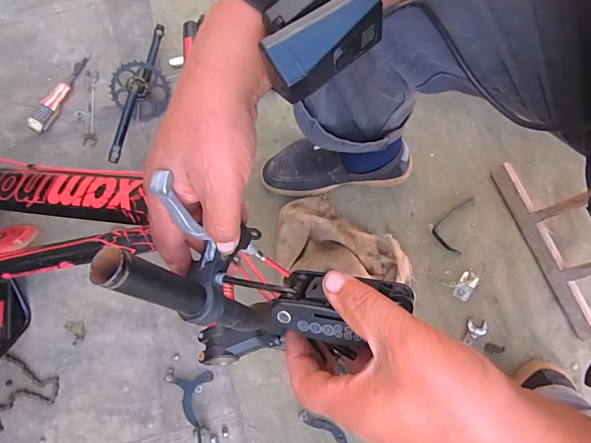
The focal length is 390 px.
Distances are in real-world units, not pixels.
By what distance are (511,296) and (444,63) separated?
0.48m

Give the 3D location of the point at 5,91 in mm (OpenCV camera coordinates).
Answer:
(-588, -265, 794)

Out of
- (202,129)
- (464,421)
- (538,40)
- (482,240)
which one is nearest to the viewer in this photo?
(464,421)

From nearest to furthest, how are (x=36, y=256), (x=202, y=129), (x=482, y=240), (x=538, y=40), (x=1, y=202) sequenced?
1. (x=202, y=129)
2. (x=538, y=40)
3. (x=36, y=256)
4. (x=1, y=202)
5. (x=482, y=240)

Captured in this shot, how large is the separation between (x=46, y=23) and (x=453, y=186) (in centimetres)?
89.3

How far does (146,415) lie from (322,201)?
18.48 inches

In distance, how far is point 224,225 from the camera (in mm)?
252

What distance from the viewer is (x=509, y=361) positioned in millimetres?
664

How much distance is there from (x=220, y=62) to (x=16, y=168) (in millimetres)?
614

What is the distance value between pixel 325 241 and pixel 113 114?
1.594 ft

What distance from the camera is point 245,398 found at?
0.66m

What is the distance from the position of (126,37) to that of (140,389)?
0.69m

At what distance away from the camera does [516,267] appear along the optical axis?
2.260 feet

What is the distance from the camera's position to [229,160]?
0.23 metres

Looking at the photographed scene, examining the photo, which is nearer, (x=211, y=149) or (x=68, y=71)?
(x=211, y=149)

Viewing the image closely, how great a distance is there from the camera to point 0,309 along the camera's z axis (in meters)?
0.66

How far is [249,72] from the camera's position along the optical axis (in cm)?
23.1

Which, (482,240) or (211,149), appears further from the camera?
(482,240)

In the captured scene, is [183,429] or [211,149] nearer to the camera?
[211,149]

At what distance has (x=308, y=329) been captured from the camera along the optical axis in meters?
0.25

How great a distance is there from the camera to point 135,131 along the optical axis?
0.76 meters

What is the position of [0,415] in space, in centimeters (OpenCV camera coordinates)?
(-49.1, 32.4, 65.1)

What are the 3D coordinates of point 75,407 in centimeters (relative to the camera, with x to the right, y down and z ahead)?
(-36.9, 31.3, 65.8)
